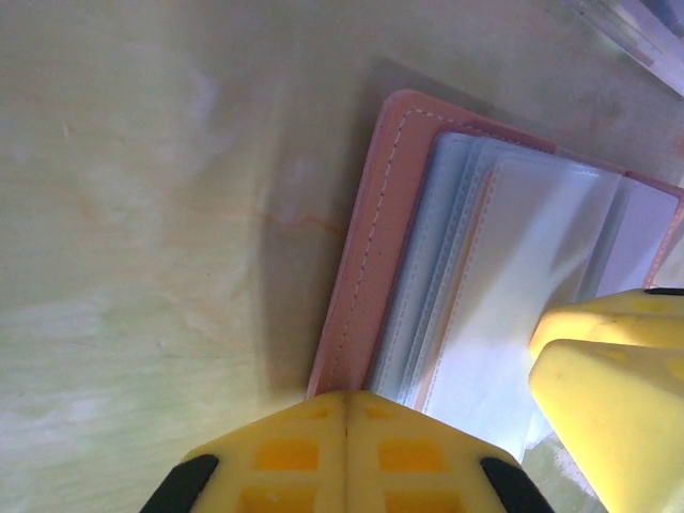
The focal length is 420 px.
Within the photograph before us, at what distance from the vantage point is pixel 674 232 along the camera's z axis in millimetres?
193

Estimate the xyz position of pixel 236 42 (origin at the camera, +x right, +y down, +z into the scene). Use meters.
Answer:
(-0.015, -0.031, 0.060)

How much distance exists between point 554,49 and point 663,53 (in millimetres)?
54

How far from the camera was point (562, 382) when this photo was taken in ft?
0.317

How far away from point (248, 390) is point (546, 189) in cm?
8.0

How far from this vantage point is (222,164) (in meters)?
0.065

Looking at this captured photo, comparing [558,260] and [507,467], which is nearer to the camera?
[507,467]

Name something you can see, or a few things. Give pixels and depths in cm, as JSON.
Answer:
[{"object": "card holder", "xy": [369, 234], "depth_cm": 8.0}, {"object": "worktop", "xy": [160, 215], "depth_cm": 6.3}]

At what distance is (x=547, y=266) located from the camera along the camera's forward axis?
0.112m

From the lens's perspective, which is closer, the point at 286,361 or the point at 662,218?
the point at 286,361

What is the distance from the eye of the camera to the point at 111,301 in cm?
6.3

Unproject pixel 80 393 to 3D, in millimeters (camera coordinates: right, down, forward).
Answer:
(-41, 21, 65)

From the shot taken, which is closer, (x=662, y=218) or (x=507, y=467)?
(x=507, y=467)

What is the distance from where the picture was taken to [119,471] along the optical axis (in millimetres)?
74

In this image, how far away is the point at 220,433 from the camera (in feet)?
0.273

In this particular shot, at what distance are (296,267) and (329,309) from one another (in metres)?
0.012

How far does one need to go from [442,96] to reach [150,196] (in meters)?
0.060

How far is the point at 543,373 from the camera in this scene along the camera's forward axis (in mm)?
102
